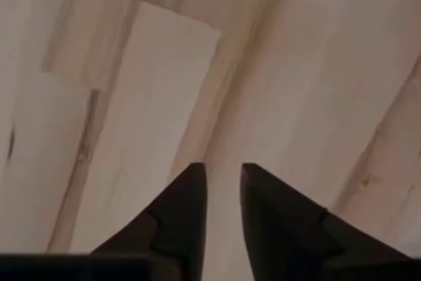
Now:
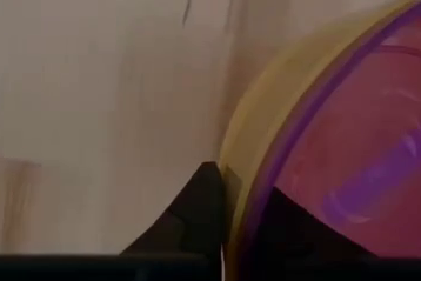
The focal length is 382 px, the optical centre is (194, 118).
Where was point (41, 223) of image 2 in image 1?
[277, 49]
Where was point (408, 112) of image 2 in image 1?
out of view
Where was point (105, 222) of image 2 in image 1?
[329, 59]
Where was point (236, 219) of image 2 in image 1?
on the gripper
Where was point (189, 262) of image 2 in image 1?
on the gripper
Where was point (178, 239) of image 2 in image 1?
on the gripper
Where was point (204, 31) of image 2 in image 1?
out of view
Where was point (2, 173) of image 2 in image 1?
out of view
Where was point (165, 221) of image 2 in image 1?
on the gripper
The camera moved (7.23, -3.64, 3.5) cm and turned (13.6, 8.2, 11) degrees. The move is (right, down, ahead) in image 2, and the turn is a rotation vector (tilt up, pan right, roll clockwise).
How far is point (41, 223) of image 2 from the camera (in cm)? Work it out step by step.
In image 1: (277, 49)
Lens distortion: small
With the camera's turn undone = (277, 49) rotated by (-13.6, -8.2, -11) degrees = (215, 132)
Shift in x = 215 - 41 = 174 px
Pixels from centre = 215 - 194 = 21 px
Depth = (focal length * move right - pixels from centre * move ahead) / shift = (382 * 7.23 - 21 * 3.5) / 174 = (2761.86 - 73.5) / 174 = 2688.36 / 174 = 15.5 cm
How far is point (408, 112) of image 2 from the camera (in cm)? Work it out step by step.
In image 1: out of view, so can't triangulate
Estimated depth: about 12.6 cm
